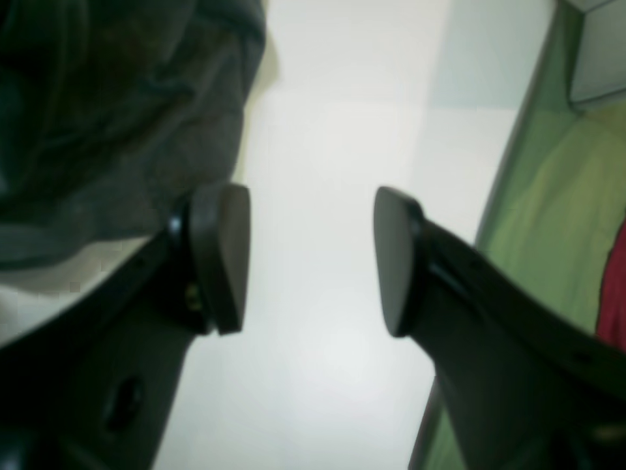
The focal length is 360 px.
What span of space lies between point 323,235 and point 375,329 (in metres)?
0.093

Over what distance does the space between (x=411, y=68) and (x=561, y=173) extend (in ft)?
0.675

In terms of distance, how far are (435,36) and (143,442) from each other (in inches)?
14.07

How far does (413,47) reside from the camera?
1.009ft

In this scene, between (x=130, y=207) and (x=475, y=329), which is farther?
(x=130, y=207)

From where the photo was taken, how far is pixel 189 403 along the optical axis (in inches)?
9.62

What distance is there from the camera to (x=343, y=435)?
29.2 centimetres

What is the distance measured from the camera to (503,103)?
1.154 feet

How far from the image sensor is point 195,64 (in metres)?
0.214

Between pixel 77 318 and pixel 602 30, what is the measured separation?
19.58 inches

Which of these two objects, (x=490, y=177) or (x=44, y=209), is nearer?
(x=44, y=209)

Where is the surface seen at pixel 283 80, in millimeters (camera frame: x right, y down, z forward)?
(-22, -114, 264)

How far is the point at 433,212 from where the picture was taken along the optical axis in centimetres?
32.2

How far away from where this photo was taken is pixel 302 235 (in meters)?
0.273

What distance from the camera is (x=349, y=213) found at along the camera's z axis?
0.288 meters

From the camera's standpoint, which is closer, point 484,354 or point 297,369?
point 484,354

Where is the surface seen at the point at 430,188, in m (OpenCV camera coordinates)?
(0.104, -0.041, 0.319)
